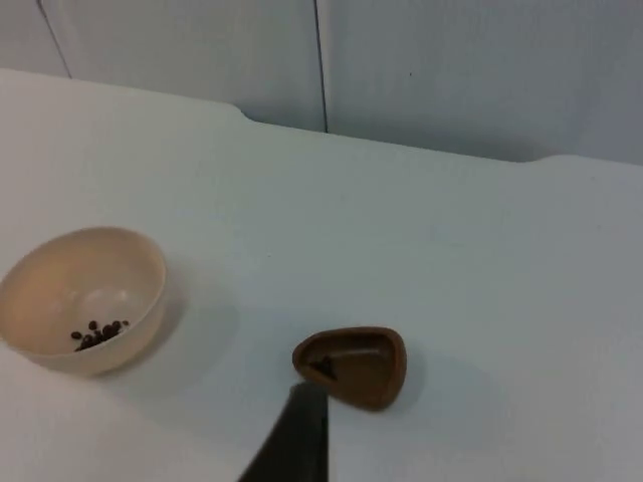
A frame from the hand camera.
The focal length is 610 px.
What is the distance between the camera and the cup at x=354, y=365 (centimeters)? 52.1 centimeters
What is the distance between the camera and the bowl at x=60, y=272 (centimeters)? 57.4 centimeters
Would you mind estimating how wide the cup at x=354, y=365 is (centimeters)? 9.1 centimeters
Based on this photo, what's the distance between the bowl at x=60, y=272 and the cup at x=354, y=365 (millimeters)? 286 millimeters
